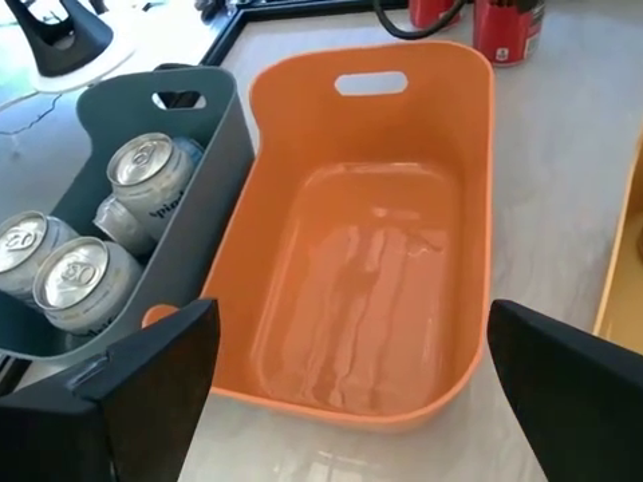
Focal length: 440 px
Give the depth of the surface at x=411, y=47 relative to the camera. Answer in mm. approximately 331 mm
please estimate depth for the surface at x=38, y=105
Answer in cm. approximately 231.3 cm
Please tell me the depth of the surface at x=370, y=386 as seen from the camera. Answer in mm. approximately 311 mm
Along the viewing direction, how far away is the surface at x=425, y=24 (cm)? approximately 52.2 cm
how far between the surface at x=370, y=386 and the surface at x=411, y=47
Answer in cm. approximately 25.3 cm
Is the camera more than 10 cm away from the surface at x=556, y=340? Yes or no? no
